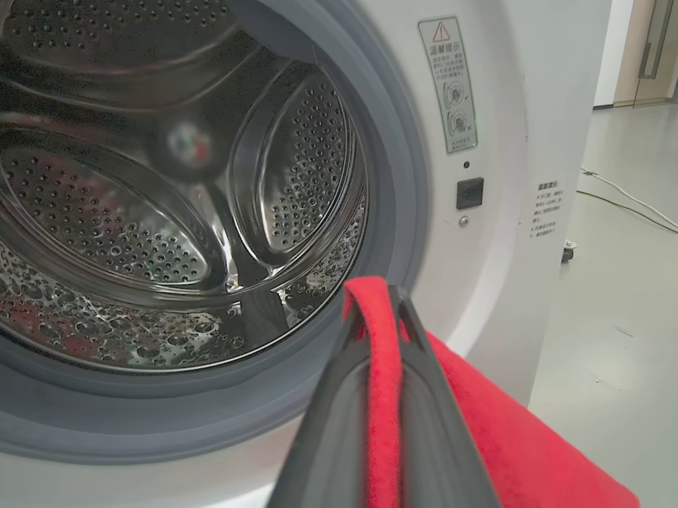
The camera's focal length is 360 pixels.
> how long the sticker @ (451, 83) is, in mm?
72 millimetres
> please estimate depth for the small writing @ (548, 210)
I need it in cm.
26.5 centimetres
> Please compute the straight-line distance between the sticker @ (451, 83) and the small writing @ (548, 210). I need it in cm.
12.2 centimetres
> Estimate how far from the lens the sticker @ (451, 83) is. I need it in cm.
20.0 centimetres
